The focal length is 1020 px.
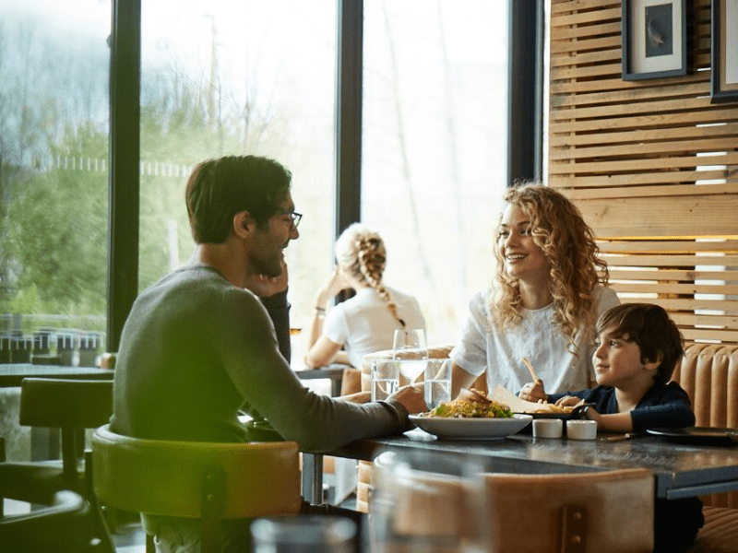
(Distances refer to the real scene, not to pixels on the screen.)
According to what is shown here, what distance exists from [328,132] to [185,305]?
11.9ft

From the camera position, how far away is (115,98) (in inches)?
182

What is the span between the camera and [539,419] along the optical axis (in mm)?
2414

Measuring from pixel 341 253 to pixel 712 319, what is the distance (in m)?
1.89

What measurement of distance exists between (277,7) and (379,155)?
3.36ft

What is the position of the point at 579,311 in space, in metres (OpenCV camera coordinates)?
(0.66, 0.11, 3.20)

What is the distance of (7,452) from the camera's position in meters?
4.41

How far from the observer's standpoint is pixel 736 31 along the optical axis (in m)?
4.98

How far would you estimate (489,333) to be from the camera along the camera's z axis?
3340 mm

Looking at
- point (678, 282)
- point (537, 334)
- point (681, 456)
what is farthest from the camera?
point (678, 282)

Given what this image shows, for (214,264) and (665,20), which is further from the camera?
(665,20)

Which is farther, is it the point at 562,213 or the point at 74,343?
the point at 74,343

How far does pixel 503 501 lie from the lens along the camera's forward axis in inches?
61.9

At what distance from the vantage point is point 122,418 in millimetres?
2146

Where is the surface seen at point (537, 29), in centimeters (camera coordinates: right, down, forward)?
(108, -158, 654)

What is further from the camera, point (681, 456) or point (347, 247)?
point (347, 247)

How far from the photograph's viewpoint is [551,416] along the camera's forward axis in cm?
246

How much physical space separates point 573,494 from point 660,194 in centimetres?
396

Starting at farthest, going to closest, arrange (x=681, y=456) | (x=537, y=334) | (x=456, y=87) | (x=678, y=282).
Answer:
1. (x=456, y=87)
2. (x=678, y=282)
3. (x=537, y=334)
4. (x=681, y=456)

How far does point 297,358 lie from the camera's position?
553 centimetres

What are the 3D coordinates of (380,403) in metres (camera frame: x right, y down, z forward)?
(0.03, 0.29, 2.35)

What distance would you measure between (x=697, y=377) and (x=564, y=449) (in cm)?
183

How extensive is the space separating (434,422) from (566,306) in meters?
1.05
